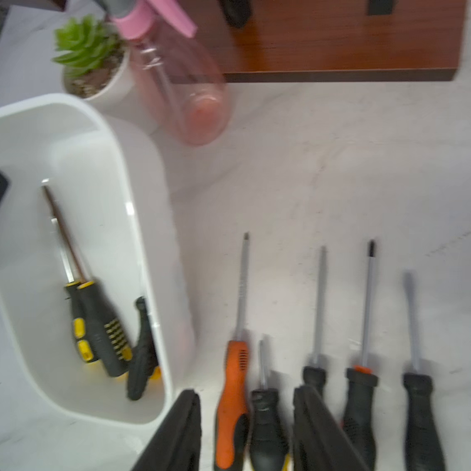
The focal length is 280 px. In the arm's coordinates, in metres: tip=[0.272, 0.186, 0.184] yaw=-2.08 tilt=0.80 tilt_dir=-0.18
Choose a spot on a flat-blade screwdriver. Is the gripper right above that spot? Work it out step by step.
Flat-blade screwdriver: pixel (361, 378)
Going straight down, the gripper lands at: (306, 359)
Error right in the picture ≈ 0.044 m
Error up in the picture ≈ -0.009 m
Picture right, in the arm's axes = (cos(yaw), sin(yaw)) = (cos(-2.08), sin(-2.08)) = (-0.487, -0.873)
Picture up, in the arm's axes = (-sin(yaw), cos(yaw)) = (0.873, -0.487)
Move = error right × picture right + error up × picture up = 0.044 × (-0.487, -0.873) + (-0.009) × (0.873, -0.487) = (-0.029, -0.034) m
New position = tip + move = (0.272, 0.186) + (-0.029, -0.034) = (0.243, 0.152) m
Length of the move = √((-0.029)² + (-0.034)²) = 0.045 m
Lined up (within 0.02 m)? 0.045 ≥ 0.02, so no
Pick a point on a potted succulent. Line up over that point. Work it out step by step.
Potted succulent: pixel (98, 80)
Going straight down, the gripper lands at: (306, 359)
Error right in the picture ≈ -0.196 m
Error up in the picture ≈ 0.263 m
Picture right, in the arm's axes = (cos(yaw), sin(yaw)) = (cos(-2.08), sin(-2.08)) = (-0.487, -0.873)
Picture up, in the arm's axes = (-sin(yaw), cos(yaw)) = (0.873, -0.487)
Move = error right × picture right + error up × picture up = -0.196 × (-0.487, -0.873) + 0.263 × (0.873, -0.487) = (0.325, 0.043) m
New position = tip + move = (0.272, 0.186) + (0.325, 0.043) = (0.597, 0.229) m
Length of the move = √(0.325² + 0.043²) = 0.328 m
Lined up before the move (within 0.02 m)? 0.328 ≥ 0.02, so no
